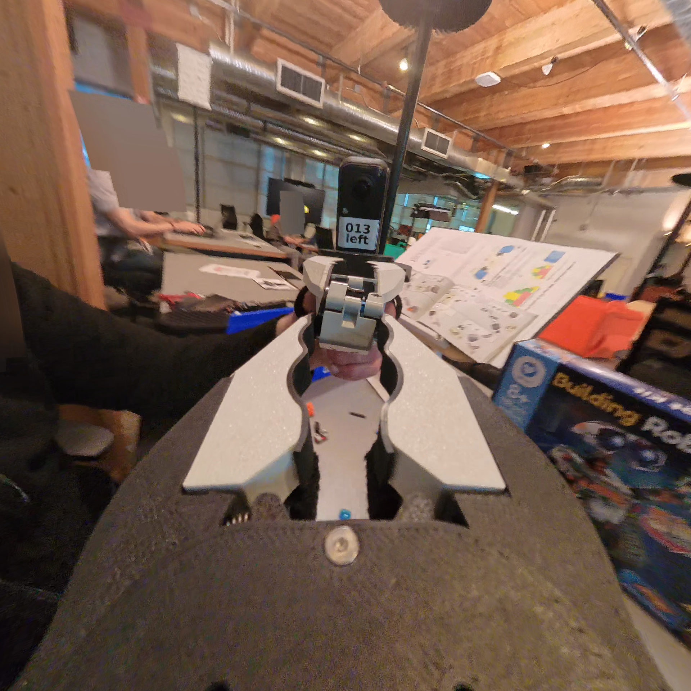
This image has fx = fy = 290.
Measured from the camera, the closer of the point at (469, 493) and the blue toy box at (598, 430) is the point at (469, 493).
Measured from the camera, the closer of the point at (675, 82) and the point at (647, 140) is the point at (675, 82).
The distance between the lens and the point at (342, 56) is 4116 mm.
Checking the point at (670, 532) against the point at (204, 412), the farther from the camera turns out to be the point at (670, 532).
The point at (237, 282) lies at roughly 1382 mm from the camera.
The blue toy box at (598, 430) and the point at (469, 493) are 414 mm apart.
